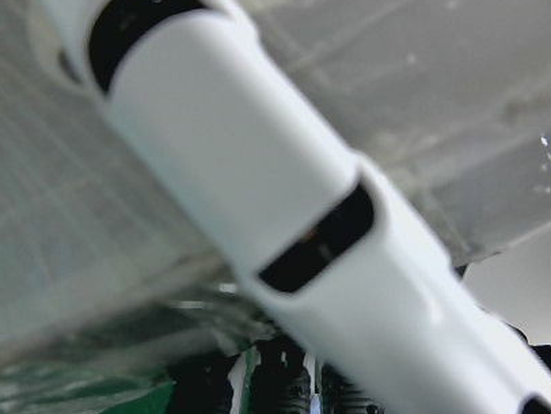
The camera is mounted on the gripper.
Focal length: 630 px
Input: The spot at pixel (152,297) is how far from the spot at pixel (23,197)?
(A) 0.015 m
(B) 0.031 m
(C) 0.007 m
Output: B
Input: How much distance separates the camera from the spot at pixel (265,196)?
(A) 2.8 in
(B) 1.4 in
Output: A
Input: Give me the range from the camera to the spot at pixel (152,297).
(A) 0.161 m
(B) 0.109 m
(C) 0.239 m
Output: B
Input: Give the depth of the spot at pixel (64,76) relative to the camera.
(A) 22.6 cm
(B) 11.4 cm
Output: B
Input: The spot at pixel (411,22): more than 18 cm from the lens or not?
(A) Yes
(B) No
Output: B
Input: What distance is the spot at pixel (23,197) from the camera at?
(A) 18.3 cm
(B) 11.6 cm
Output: B
